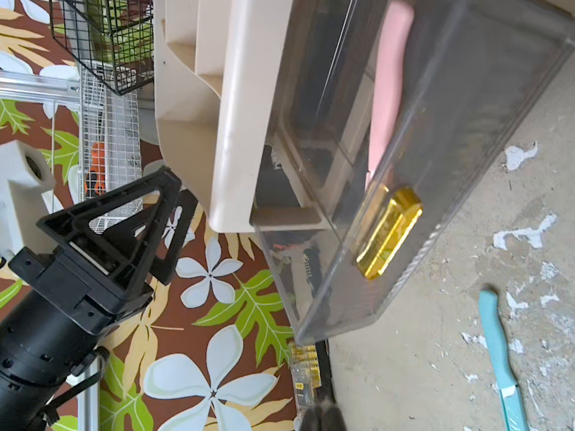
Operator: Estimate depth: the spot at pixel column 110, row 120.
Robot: 63.1 cm
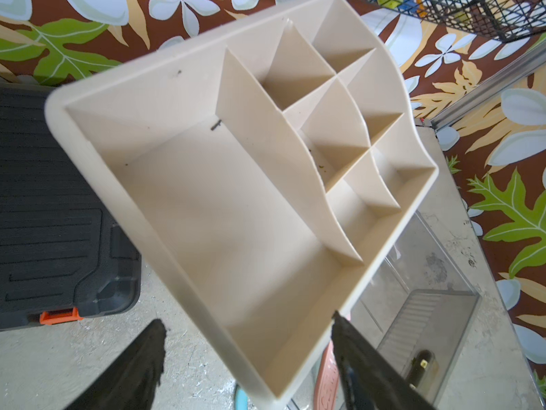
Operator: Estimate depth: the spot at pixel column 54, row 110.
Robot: 7.8 cm
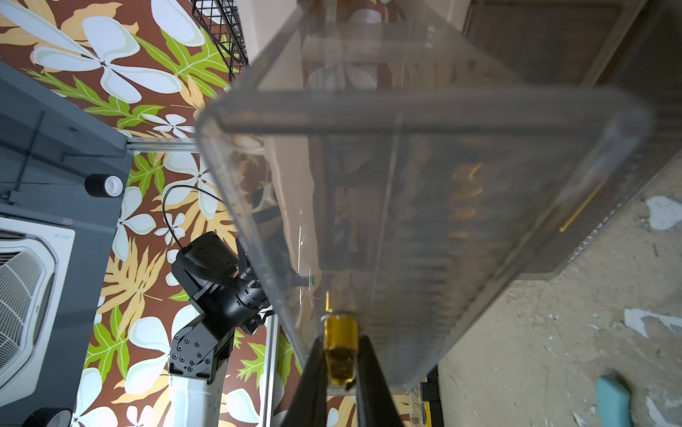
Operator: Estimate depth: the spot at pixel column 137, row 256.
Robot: 75.6 cm
